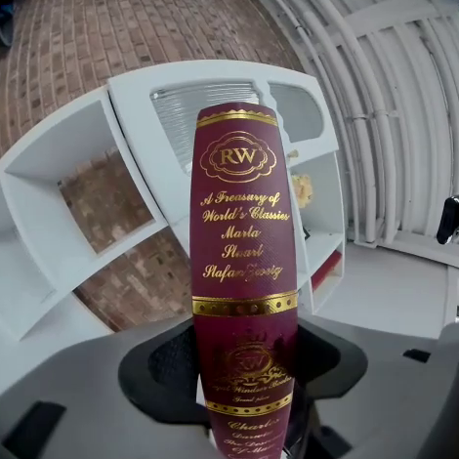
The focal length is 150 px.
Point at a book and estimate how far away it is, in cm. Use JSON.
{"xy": [244, 283], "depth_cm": 7.0}
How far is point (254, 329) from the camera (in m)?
0.07
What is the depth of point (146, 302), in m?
0.52
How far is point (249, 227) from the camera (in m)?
0.07
